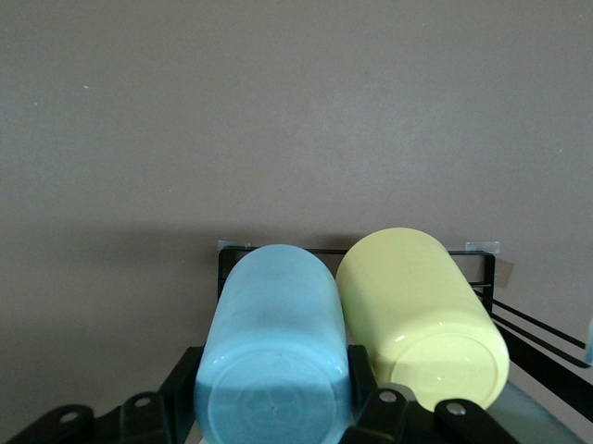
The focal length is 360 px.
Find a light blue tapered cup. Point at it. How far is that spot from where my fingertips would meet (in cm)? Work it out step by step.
Where the fingertips would meet: pixel (276, 361), depth ≈ 16.4 cm
Light blue tapered cup: pixel (272, 379), depth ≈ 12.9 cm
Ahead = object depth - fingertip depth = 12.9 - 16.4 = -3.5 cm
Right of the fingertips ≈ 0.1 cm
Down from the fingertips ≈ -0.7 cm
Total distance = sqrt(ahead^2 + right^2 + down^2) = sqrt((-3.5)^2 + 0.1^2 + (-0.7)^2) = 3.6 cm
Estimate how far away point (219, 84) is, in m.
0.283
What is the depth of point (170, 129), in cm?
28.4
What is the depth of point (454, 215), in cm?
30.8
